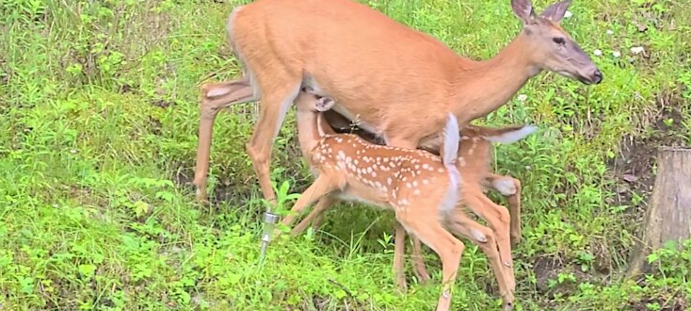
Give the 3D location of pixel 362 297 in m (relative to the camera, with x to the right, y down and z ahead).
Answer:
(0.07, 0.59, 5.07)

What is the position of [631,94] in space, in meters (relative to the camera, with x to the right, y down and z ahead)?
(1.53, -0.33, 6.51)

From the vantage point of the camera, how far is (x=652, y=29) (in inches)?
279

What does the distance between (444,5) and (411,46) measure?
1674mm

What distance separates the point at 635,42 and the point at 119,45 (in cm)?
295

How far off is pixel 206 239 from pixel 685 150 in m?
2.08

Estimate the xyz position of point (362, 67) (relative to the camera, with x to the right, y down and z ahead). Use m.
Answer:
(0.08, -0.40, 5.58)

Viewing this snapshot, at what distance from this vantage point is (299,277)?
5.11 meters

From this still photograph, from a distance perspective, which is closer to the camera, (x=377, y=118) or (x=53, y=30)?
(x=377, y=118)

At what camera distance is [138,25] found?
23.0 feet

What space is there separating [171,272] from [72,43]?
220 centimetres

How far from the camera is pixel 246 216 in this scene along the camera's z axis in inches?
220

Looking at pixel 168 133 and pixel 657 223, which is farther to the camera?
pixel 168 133

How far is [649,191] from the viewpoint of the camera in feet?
19.7

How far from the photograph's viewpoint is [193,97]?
6.48m

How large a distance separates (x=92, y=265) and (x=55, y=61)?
6.29 feet

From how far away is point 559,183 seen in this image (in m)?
5.91

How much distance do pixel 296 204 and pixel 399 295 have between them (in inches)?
25.4

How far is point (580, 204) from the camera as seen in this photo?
578 cm

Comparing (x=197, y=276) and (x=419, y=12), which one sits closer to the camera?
(x=197, y=276)

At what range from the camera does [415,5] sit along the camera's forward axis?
23.5 feet
